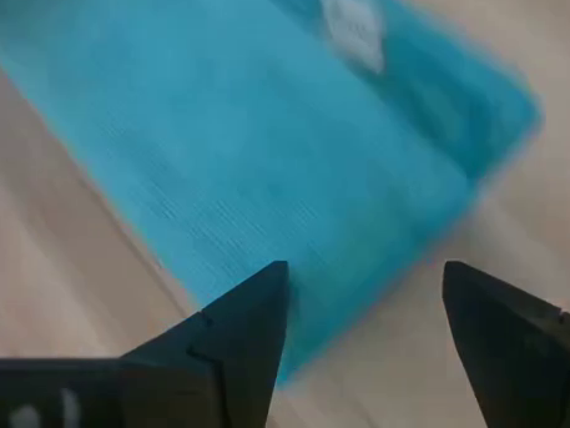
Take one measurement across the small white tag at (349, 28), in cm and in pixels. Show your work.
Real span ≈ 1.7 cm
Edges: (329, 33), (382, 22)
Span in the image = √((382 − 329)² + (33 − 22)²) = 54 px
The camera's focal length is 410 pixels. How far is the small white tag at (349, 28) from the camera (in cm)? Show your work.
Distance from the camera = focal length × real span ÷ span in the image = 410 × 1.7 ÷ 54 = 12.9 cm
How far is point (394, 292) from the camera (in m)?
0.12
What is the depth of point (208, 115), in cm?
13.9
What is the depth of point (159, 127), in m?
0.14
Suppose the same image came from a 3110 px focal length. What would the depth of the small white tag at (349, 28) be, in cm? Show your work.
Distance from the camera = focal length × real span ÷ span in the image = 3110 × 1.7 ÷ 54 = 97.9 cm
